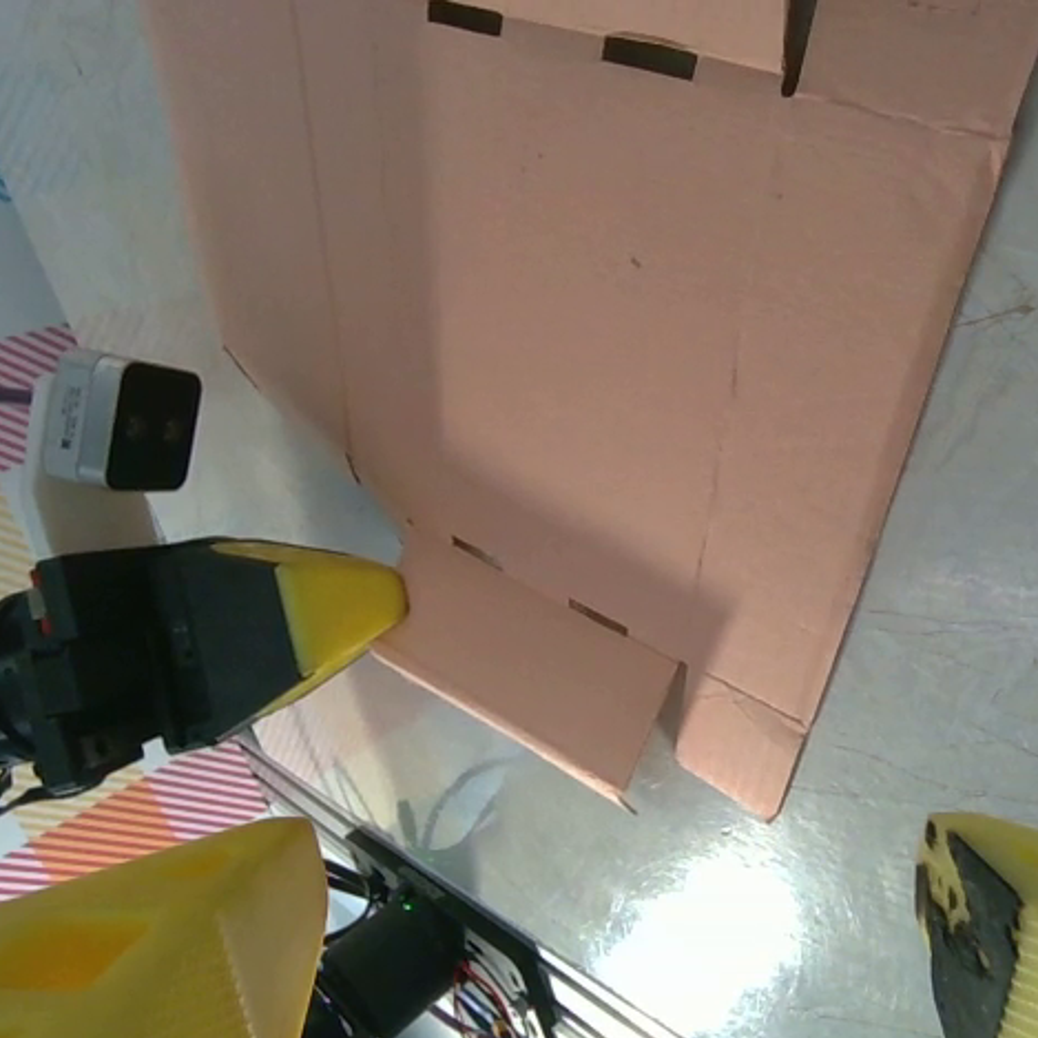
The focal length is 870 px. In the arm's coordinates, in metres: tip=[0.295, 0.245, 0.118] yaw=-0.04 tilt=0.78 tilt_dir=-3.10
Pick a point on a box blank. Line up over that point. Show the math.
Box blank: at (634, 379)
Going straight down, the gripper lands at: (1027, 513)
Gap right in the image ≈ -0.093 m
Gap up in the image ≈ 0.005 m
Image right, in the arm's axes = (cos(yaw), sin(yaw)) = (cos(-0.04), sin(-0.04)) = (0.999, -0.040)
Image up, in the arm's axes = (-sin(yaw), cos(yaw)) = (0.040, 0.999)
Move = gap right × image right + gap up × image up = -0.093 × (0.999, -0.040) + 0.005 × (0.040, 0.999) = (-0.093, 0.009) m
Goal = tip + move = (0.295, 0.245) + (-0.093, 0.009) = (0.202, 0.254) m
Distance to move = √((-0.093)² + 0.009²) = 0.093 m
Already lined up (within 0.02 m)? 0.093 ≥ 0.02, so no
